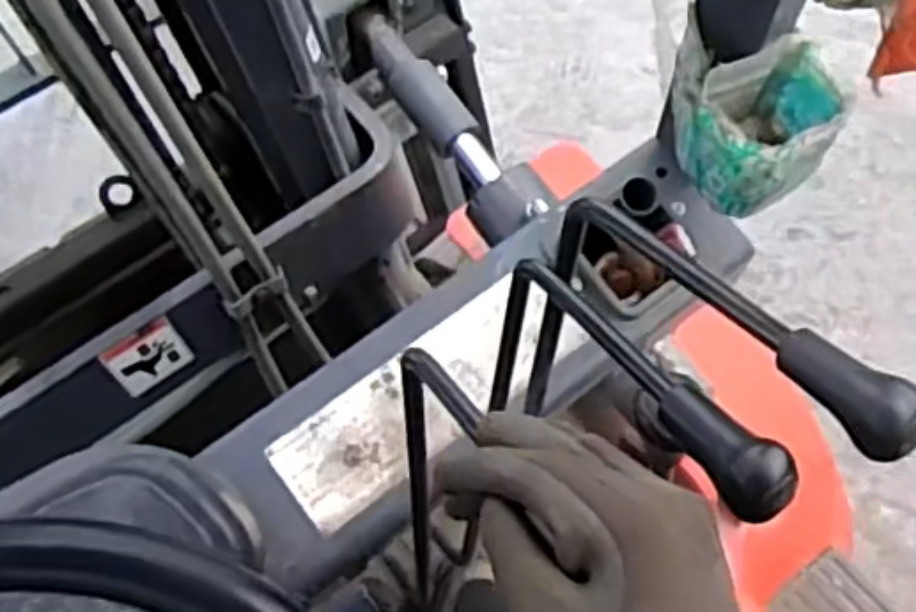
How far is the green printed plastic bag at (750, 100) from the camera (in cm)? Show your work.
Opposite edges: (690, 6), (742, 218)
Actual size ≈ 15.4 cm
Size in the image = √((742 − 690)² + (218 − 6)²) = 218 px
Focal length ≈ 1030 px
Depth = focal length × actual size / size in the image = 1030 × 15.4 / 218 = 72.8 cm
